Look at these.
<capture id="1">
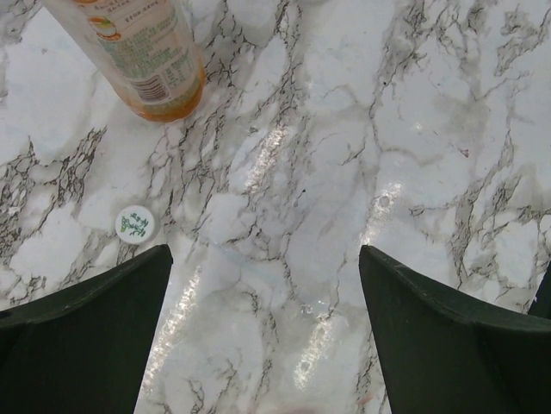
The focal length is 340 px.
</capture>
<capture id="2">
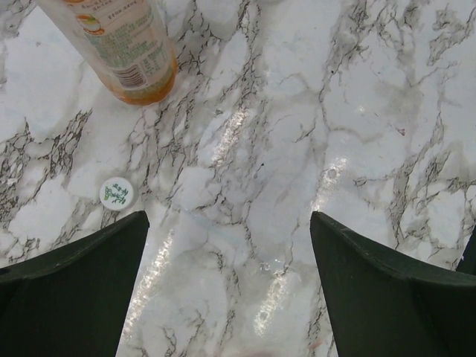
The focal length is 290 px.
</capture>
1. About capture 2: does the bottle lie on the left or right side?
left
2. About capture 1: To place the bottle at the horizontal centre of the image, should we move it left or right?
right
